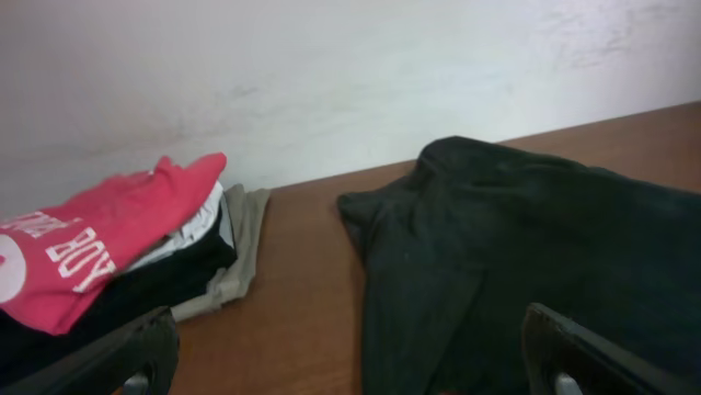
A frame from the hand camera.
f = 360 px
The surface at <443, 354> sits 28.8 cm from the camera.
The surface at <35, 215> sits 40.8 cm from the camera.
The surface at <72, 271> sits 31.4 cm from the camera.
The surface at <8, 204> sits 56.3 cm from the camera.
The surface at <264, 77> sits 55.1 cm from the camera.
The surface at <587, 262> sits 35.6 cm from the camera.
